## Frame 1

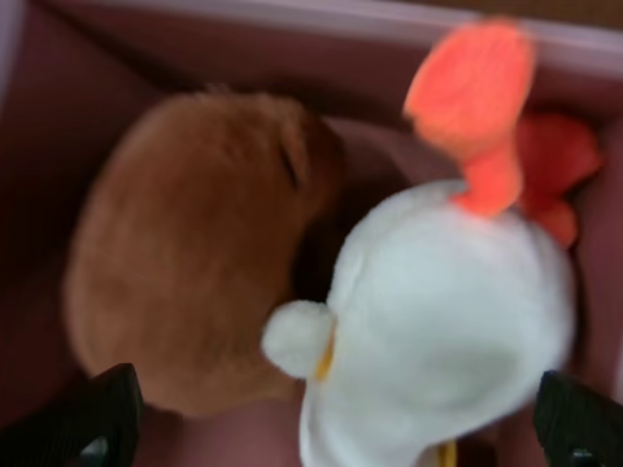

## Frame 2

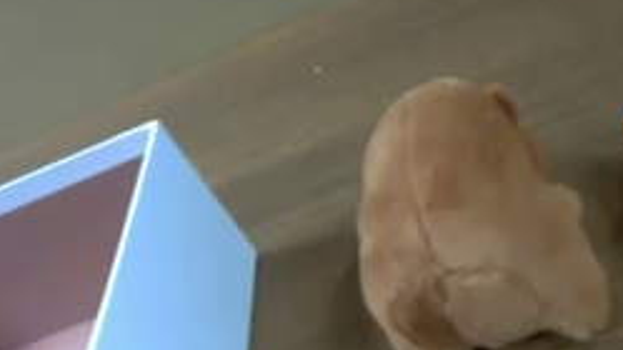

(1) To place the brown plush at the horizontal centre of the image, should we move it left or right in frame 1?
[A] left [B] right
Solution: [B] right
